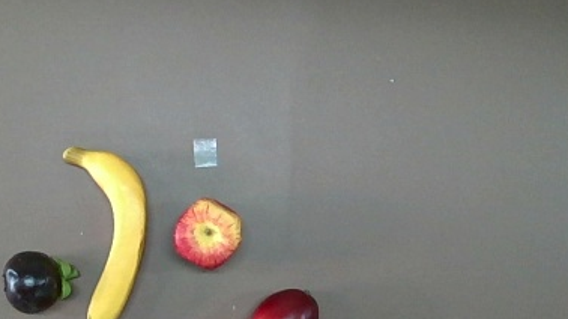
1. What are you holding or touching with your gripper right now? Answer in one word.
Nothing
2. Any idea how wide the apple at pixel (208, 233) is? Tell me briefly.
Something like 6.3 cm.
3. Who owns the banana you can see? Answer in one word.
Unknown
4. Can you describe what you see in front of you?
A few fruit-like items lie on a plain grey-brown surface, including a yellow banana, a red and yellow apple, and a dark round item with green leaves. A dark red rounded object is partly cut off at the bottom edge, and a small shiny square patch sits above the apple. The right side of the surface is mostly empty.
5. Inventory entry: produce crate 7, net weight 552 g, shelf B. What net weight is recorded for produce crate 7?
The recorded net weight is 552 g.
